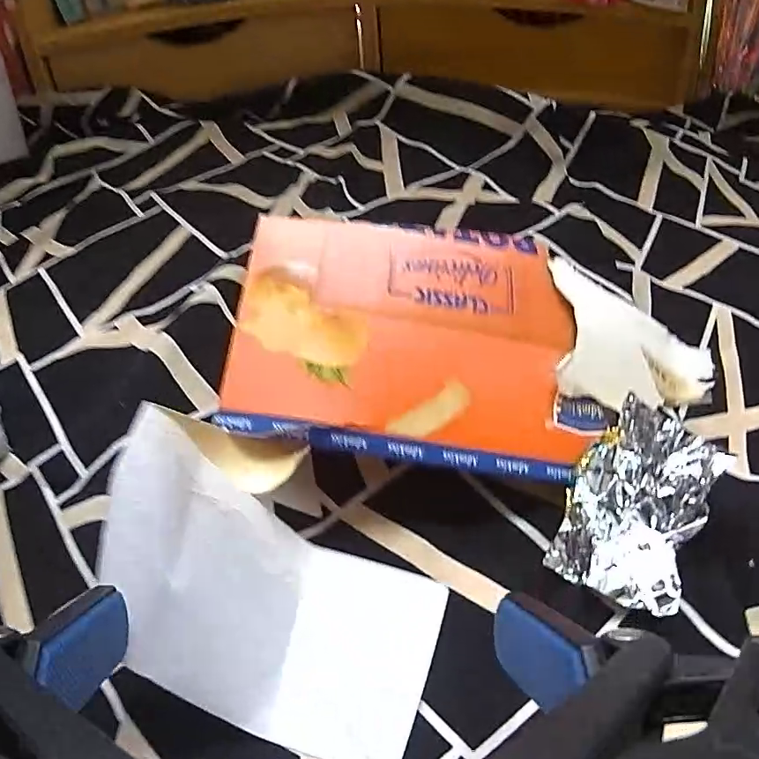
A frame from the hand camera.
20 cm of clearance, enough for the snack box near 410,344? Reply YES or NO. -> YES
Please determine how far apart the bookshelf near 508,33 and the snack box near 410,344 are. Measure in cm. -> 32.8
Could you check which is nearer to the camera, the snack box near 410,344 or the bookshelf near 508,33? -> snack box
